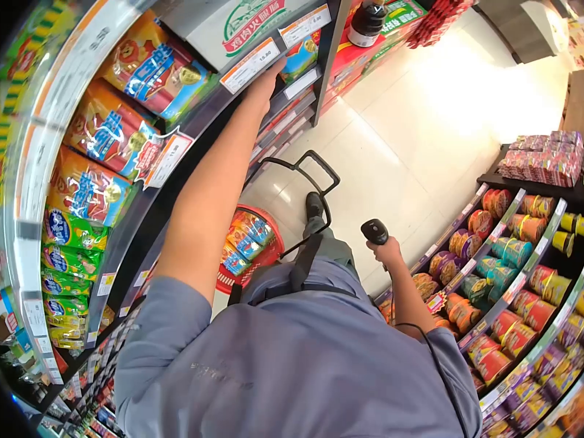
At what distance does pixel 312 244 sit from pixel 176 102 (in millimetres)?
397

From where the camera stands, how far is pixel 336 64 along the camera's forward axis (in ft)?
2.034

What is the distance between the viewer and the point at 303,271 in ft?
1.368

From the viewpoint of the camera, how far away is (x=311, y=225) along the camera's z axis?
47.70 inches

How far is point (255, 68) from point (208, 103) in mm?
84

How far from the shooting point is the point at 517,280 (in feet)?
1.747

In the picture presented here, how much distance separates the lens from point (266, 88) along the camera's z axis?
1.115 ft

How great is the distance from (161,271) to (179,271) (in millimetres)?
29

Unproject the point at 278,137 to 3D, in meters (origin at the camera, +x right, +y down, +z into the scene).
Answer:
(-0.058, -0.327, 0.867)

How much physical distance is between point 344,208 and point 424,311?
0.982 m

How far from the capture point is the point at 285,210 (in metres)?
1.282

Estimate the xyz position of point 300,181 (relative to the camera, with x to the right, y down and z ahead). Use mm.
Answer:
(44, -206, 1227)

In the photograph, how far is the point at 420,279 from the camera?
44.92 inches

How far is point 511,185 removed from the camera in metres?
0.893

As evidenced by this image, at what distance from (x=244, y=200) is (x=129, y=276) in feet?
2.746

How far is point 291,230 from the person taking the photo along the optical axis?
127.2 centimetres

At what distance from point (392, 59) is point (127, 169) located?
1656mm

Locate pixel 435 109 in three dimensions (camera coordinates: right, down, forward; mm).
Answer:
(1038, -814, 1257)
